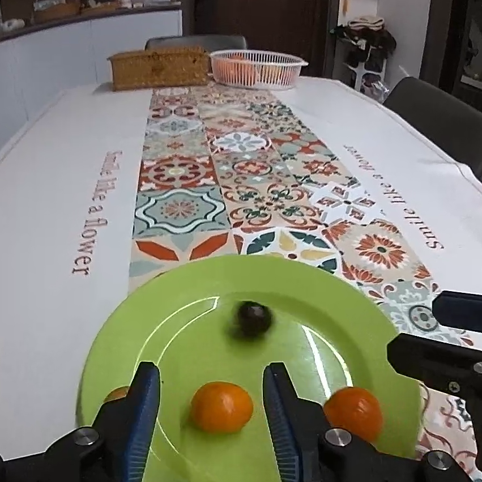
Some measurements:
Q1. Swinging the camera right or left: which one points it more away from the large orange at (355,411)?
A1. left

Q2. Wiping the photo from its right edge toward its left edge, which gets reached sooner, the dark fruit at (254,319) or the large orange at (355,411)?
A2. the large orange

